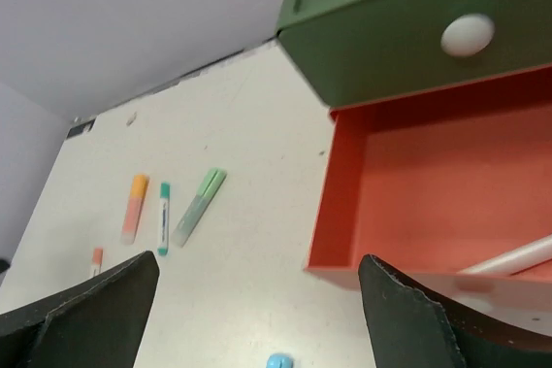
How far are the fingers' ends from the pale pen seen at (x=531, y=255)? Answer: Roughly 0.172 m
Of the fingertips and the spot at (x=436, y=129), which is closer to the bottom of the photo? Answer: The fingertips
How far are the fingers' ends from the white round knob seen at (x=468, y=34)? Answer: Roughly 0.145 m
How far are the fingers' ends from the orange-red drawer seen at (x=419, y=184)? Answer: Roughly 0.178 m
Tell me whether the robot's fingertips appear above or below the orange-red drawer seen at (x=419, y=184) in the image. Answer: Below
